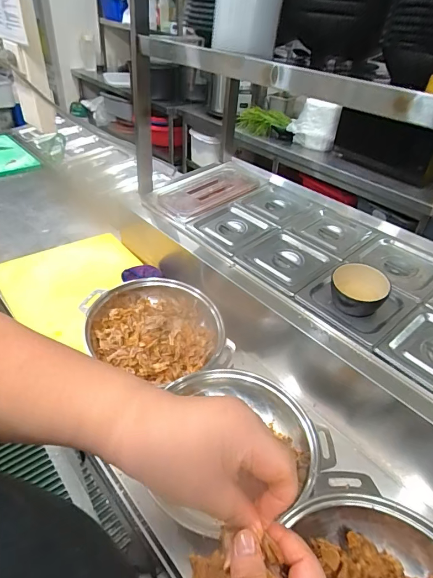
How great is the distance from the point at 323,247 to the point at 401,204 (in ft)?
4.682

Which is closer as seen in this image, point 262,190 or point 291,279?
point 291,279

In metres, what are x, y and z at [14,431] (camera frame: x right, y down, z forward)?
(-0.154, 0.108, 0.285)

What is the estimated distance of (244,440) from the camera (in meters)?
0.264

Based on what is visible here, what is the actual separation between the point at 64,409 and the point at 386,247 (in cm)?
81.0

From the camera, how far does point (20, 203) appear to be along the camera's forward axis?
137.6 cm

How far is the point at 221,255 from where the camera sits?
2.886 feet

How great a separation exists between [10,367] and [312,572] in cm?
26.5

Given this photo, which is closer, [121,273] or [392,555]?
[392,555]

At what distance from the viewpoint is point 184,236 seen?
0.965 meters

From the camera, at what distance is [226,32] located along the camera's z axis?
0.693 m

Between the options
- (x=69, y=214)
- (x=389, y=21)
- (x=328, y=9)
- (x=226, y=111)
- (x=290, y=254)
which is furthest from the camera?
(x=226, y=111)

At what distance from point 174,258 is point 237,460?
0.825m

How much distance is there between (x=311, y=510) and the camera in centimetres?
52.8

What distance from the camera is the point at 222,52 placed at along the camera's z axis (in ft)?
2.357

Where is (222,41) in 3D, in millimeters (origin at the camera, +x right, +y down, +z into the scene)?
(11, -466, 705)

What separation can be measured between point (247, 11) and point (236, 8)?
0.022 metres

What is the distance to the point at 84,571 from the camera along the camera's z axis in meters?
0.267

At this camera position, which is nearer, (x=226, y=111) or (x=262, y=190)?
(x=262, y=190)

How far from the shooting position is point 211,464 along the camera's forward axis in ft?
0.868

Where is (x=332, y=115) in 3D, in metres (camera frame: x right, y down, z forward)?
(0.646, -0.970, 2.093)

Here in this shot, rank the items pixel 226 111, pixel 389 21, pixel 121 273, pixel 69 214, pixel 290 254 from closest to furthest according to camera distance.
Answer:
pixel 389 21 < pixel 290 254 < pixel 121 273 < pixel 69 214 < pixel 226 111

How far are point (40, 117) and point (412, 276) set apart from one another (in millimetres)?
1161
